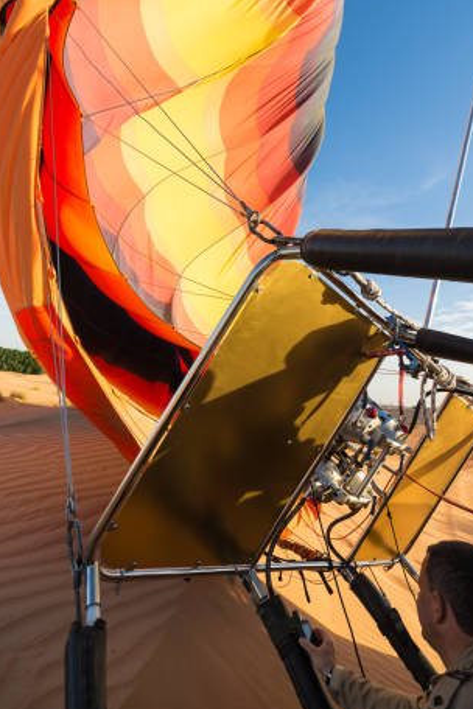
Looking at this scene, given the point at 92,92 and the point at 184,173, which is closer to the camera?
the point at 92,92

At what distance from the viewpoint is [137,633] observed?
10.7 feet

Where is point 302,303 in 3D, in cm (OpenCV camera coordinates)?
(31, -24, 231)

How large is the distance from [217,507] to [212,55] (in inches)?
306

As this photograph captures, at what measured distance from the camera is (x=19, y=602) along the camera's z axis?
11.2ft

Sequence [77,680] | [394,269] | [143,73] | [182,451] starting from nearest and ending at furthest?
1. [394,269]
2. [77,680]
3. [182,451]
4. [143,73]

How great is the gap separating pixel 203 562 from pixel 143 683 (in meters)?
0.63

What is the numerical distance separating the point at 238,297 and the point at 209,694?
2.17 meters

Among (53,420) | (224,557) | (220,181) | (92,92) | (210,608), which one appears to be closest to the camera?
(224,557)

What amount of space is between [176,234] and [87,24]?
130 inches

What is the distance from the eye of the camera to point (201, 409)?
2.33m

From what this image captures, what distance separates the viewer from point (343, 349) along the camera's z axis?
264 centimetres

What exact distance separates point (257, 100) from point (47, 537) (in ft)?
26.8

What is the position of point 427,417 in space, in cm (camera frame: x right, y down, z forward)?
(119, 39, 310)

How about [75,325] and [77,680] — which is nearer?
[77,680]

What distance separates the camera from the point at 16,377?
2309 cm

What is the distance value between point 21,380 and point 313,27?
18543mm

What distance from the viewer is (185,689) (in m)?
2.80

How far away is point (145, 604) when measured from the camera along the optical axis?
3.63m

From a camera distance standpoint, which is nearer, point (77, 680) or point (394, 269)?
point (394, 269)

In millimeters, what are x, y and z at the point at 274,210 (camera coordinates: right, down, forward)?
(864, -3254, 10980)

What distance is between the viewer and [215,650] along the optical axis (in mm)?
3221

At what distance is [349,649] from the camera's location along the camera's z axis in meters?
3.82
